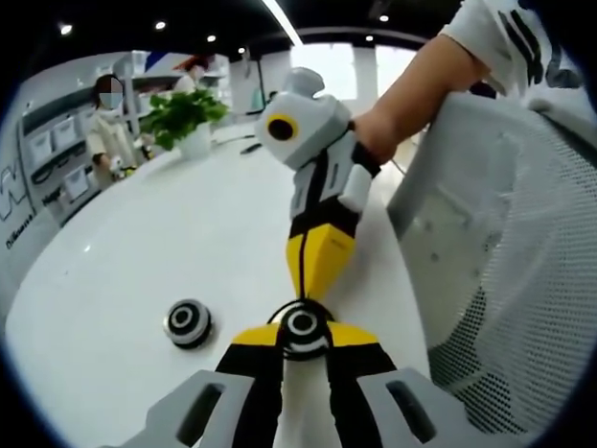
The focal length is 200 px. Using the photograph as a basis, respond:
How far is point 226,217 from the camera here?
0.941 feet

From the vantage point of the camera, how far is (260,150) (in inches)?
24.19

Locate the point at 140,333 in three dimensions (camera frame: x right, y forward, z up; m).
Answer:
(-0.153, 0.131, -0.103)

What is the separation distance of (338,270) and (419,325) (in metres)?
0.085

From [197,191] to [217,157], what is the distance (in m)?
0.283

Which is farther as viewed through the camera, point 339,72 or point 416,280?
point 339,72

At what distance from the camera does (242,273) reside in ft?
0.631

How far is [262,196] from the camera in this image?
0.329 meters

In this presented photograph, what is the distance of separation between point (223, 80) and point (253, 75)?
72.1 cm

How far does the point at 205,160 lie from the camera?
622 millimetres

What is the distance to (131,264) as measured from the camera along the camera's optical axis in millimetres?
214

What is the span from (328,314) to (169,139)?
78.9cm

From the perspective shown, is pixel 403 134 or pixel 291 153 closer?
pixel 291 153

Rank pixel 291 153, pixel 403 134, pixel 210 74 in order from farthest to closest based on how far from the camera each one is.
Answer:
pixel 210 74
pixel 403 134
pixel 291 153

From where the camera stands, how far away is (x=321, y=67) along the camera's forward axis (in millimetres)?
3682

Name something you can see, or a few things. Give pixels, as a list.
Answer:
- rubber ring (282, 312)

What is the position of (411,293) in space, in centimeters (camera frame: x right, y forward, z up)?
(9.9, 15.2, -6.0)

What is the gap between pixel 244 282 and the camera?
184 millimetres
